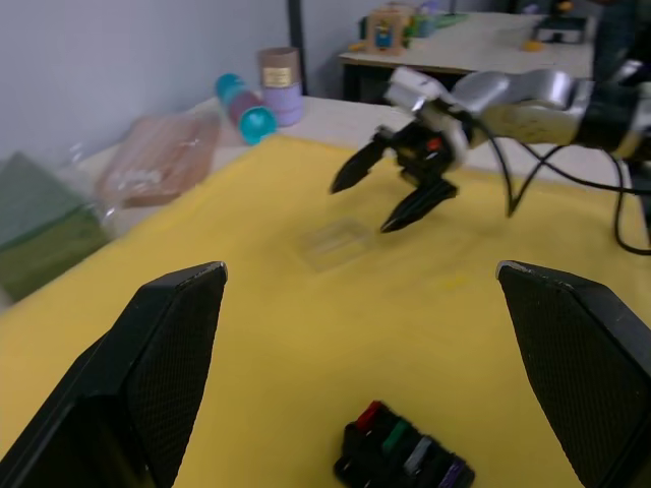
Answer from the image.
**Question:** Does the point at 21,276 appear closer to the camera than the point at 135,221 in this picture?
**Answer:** yes

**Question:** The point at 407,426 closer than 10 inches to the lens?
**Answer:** yes

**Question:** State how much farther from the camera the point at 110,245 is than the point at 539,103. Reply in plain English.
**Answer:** My estimate is 2.5 inches.

